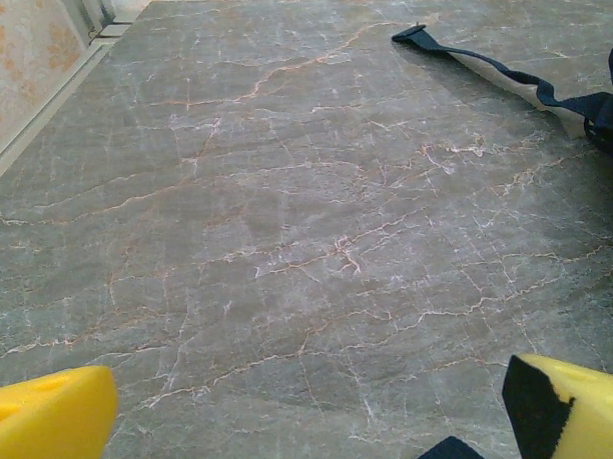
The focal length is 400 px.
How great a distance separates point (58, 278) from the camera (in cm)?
19.9

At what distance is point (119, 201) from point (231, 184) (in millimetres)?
67

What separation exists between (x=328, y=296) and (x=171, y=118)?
0.588ft

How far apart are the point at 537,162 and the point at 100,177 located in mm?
264

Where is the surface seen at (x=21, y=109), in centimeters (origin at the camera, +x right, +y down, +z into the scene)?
(-26.7, -11.2, 36.3)

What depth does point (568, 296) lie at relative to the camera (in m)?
0.176

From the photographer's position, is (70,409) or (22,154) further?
(22,154)

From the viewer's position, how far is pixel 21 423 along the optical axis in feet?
0.216

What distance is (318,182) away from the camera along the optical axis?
9.03 inches

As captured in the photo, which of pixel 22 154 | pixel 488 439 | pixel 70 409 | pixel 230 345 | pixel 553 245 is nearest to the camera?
pixel 70 409

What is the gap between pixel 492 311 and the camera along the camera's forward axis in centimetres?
17.4

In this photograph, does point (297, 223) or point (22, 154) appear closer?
point (297, 223)

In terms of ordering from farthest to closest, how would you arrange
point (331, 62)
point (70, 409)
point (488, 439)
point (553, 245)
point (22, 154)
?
1. point (331, 62)
2. point (22, 154)
3. point (553, 245)
4. point (488, 439)
5. point (70, 409)

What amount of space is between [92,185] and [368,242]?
0.561 feet

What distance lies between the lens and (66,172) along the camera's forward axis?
0.817ft

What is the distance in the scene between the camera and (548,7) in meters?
0.345

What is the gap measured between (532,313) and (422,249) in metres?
0.055

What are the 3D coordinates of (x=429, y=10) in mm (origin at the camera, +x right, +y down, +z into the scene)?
(112, -199, 357)

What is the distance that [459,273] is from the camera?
18.6 cm

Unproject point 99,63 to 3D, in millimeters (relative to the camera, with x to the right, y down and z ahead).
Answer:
(-178, -143, 335)

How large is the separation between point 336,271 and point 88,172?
0.566 ft

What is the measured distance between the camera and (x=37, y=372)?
0.168 metres

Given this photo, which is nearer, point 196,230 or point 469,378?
point 469,378
